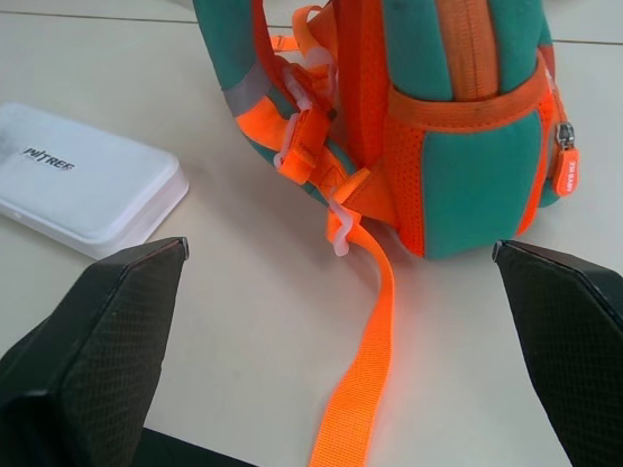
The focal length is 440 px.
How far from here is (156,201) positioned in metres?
0.27

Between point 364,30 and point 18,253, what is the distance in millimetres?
249

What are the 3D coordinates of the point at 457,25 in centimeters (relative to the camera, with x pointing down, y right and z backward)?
(-6.5, 4.6, -13.6)

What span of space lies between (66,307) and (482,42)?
0.14 metres

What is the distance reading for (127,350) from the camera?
70mm

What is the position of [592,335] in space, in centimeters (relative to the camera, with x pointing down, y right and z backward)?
(1.6, 4.3, -6.7)

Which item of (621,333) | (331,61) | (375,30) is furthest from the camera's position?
(331,61)

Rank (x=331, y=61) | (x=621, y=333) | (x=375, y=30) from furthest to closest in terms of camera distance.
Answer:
(x=331, y=61) → (x=375, y=30) → (x=621, y=333)

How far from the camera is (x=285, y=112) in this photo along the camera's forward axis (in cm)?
21.5

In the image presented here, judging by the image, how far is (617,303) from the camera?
0.07m

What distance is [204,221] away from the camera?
0.28 meters

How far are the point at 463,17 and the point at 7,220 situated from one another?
0.988 ft

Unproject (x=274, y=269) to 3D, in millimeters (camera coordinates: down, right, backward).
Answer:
(20, -20, -240)

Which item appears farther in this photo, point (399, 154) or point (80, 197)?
point (80, 197)

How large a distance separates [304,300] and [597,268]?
0.16 metres

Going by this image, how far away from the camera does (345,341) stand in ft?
0.67

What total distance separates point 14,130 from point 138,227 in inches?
5.54

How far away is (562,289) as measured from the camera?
0.246 feet

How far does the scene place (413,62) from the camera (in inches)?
5.74

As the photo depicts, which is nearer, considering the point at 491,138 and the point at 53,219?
the point at 491,138

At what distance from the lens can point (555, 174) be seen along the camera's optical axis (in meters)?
0.20

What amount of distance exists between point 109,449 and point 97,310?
2.1cm
